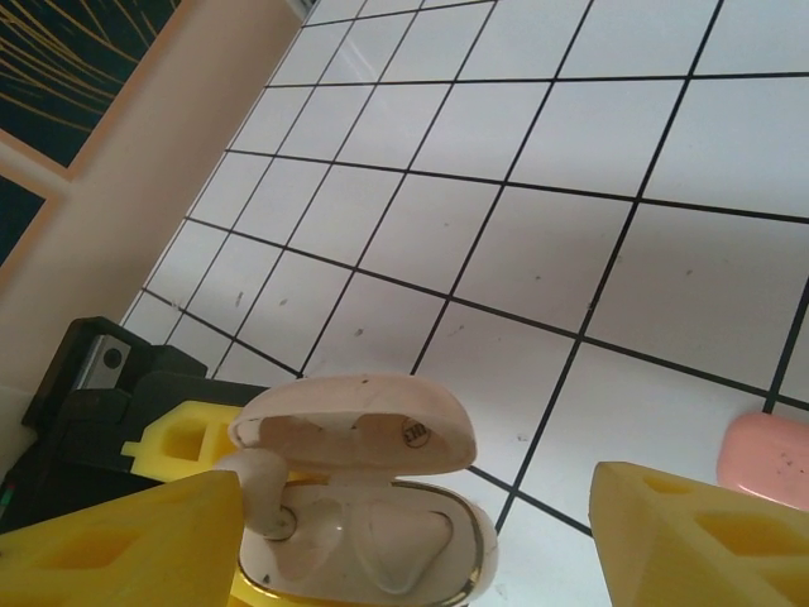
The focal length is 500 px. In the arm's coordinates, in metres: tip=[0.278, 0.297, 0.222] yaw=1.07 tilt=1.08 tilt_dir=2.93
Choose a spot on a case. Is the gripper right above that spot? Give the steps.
Case: at (381, 538)
Going straight down, the gripper lands at: (444, 503)
Offset right in the image ~ -0.013 m
Offset up in the image ~ -0.006 m
Image right, in the arm's axes = (cos(yaw), sin(yaw)) = (cos(1.07), sin(1.07)) = (0.480, 0.877)
Image up, in the arm's axes = (-sin(yaw), cos(yaw)) = (-0.877, 0.480)
Move = offset right * image right + offset up * image up = -0.013 * (0.480, 0.877) + (-0.006) * (-0.877, 0.480) = (-0.001, -0.014) m
Goal = tip + move = (0.278, 0.297) + (-0.001, -0.014) = (0.277, 0.283) m
Length of the move = sqrt((-0.001)**2 + (-0.014)**2) = 0.014 m
Lined up (within 0.02 m)? 0.014 < 0.02, so yes
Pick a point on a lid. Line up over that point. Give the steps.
Lid: at (360, 424)
Going straight down, the gripper lands at: (444, 503)
Offset right in the image ~ -0.013 m
Offset up in the image ~ 0.016 m
Image right, in the arm's axes = (cos(yaw), sin(yaw)) = (cos(1.07), sin(1.07)) = (0.480, 0.877)
Image up, in the arm's axes = (-sin(yaw), cos(yaw)) = (-0.877, 0.480)
Move = offset right * image right + offset up * image up = -0.013 * (0.480, 0.877) + 0.016 * (-0.877, 0.480) = (-0.020, -0.004) m
Goal = tip + move = (0.278, 0.297) + (-0.020, -0.004) = (0.258, 0.293) m
Length of the move = sqrt((-0.020)**2 + (-0.004)**2) = 0.02040 m
Lined up before the move (within 0.02 m)? 0.02040 >= 0.02, so no
